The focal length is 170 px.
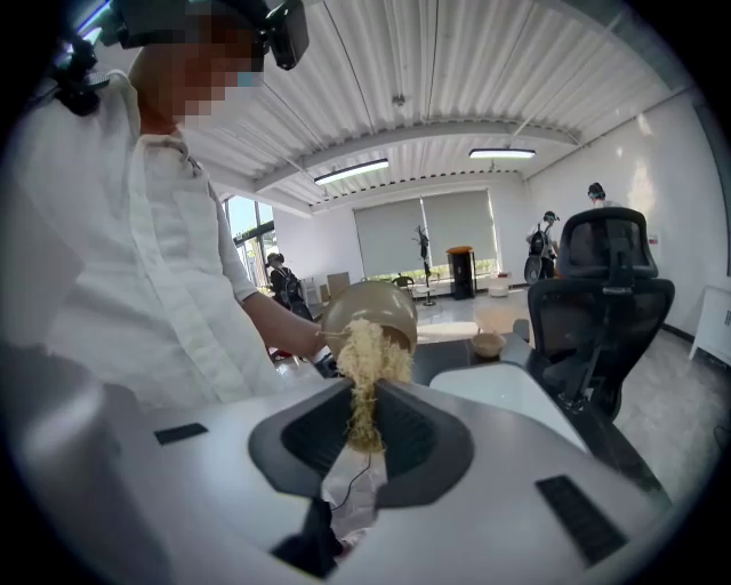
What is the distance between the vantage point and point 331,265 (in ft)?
14.353

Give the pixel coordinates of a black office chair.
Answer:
(602, 301)

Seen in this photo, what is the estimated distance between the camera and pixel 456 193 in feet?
11.612

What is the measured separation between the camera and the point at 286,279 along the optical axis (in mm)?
2214

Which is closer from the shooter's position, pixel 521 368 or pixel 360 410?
pixel 360 410

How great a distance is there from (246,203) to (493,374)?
5.846m

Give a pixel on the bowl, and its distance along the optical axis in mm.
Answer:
[374,305], 151 mm

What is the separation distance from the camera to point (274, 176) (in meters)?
2.305

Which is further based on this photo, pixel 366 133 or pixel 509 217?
pixel 509 217

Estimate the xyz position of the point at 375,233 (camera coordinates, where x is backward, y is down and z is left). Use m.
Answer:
(-4.086, -1.456, -0.152)

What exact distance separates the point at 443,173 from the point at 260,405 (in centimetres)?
460.2

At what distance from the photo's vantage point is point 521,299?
270.7 cm

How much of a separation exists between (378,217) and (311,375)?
3.640m

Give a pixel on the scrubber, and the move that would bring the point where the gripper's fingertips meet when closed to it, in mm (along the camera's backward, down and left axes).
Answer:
(367, 363), offset (-1, -7, -6)

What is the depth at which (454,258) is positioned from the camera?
354.0cm

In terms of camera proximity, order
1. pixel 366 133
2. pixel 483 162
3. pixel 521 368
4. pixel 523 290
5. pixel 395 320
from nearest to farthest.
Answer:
pixel 395 320, pixel 521 368, pixel 366 133, pixel 483 162, pixel 523 290

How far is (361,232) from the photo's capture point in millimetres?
4137

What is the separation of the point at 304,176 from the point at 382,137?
156.5cm

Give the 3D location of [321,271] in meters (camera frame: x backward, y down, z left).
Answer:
(-4.444, -0.576, 1.255)

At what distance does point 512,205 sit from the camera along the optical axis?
3.172 metres
